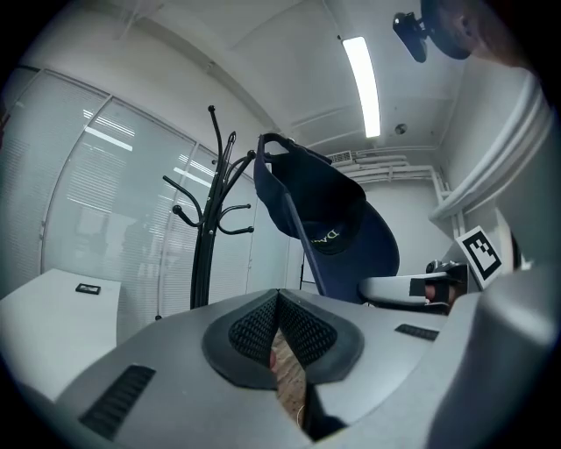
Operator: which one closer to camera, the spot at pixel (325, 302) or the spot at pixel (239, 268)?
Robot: The spot at pixel (325, 302).
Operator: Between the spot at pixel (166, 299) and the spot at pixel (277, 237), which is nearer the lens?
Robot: The spot at pixel (166, 299).
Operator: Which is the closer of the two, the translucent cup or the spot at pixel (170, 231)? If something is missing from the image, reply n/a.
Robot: n/a
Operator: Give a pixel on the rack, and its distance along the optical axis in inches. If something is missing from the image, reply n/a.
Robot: (209, 220), 14.5 inches
